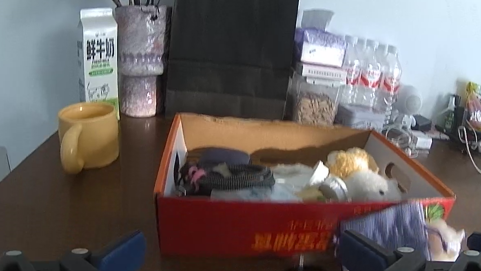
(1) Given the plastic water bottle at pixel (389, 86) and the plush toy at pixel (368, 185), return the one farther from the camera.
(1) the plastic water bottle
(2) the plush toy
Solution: (1)
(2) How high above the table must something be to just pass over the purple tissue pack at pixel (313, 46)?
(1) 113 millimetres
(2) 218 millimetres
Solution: (2)
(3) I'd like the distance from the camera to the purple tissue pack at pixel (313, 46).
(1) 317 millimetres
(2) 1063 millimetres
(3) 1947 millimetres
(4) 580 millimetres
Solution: (4)
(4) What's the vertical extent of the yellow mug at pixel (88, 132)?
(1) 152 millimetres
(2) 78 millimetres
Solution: (2)
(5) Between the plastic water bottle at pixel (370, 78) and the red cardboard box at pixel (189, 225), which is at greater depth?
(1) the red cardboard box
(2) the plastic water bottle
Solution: (2)
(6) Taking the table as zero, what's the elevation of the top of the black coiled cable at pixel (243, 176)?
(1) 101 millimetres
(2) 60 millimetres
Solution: (2)
